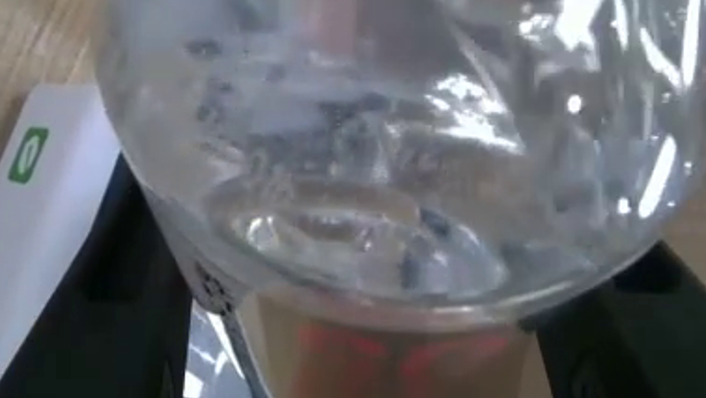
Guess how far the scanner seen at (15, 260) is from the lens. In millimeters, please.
146
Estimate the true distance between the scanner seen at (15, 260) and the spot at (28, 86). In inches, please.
2.6
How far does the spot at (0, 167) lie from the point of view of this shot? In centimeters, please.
16.9
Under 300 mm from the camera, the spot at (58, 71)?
yes
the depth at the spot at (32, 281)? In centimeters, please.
14.3
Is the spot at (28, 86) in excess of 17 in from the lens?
no
